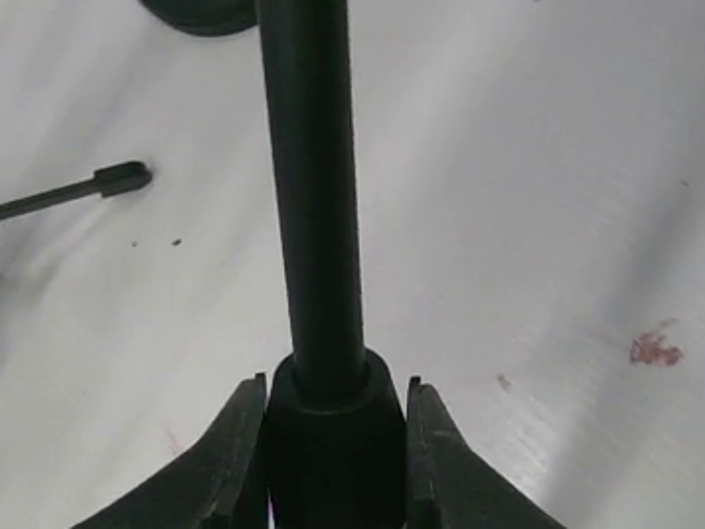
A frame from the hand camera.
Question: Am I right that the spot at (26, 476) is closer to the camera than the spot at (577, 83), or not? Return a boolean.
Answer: False

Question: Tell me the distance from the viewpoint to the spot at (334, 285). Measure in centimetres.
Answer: It's roughly 11.3 centimetres from the lens.

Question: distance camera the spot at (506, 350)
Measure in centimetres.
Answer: Depth: 25.7 centimetres.

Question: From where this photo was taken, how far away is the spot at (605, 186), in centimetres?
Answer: Its depth is about 24.7 centimetres.

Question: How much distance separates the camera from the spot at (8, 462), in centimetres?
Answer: 36.3 centimetres.

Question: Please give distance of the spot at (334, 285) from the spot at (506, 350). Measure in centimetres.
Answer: Close to 15.6 centimetres.

